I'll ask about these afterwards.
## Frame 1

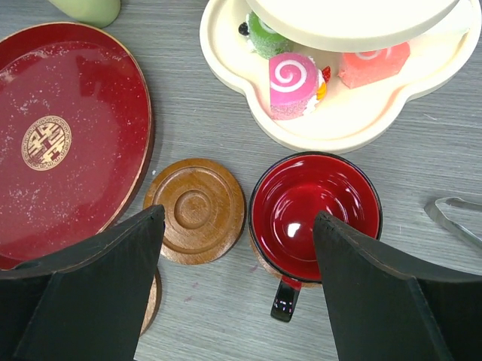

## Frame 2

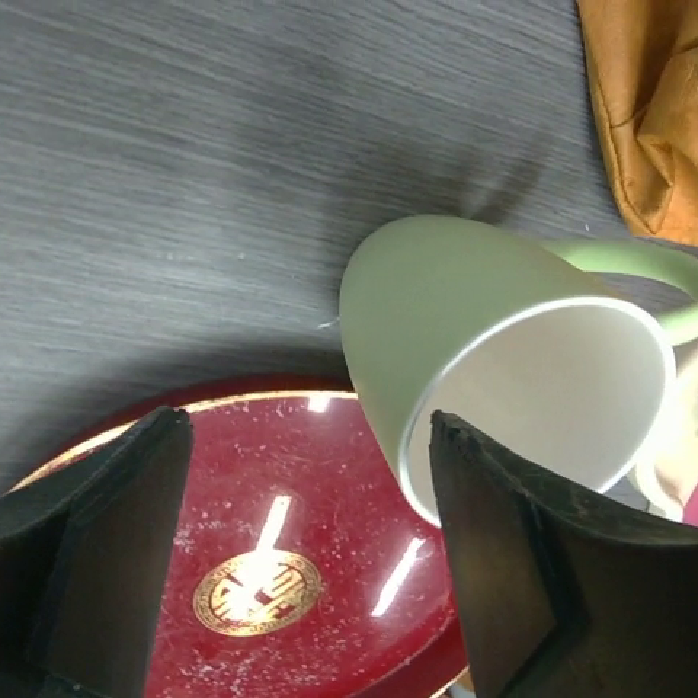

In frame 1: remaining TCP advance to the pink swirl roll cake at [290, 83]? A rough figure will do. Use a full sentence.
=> The fingertips would draw even with the pink swirl roll cake at [290, 83] after a forward move of 168 millimeters.
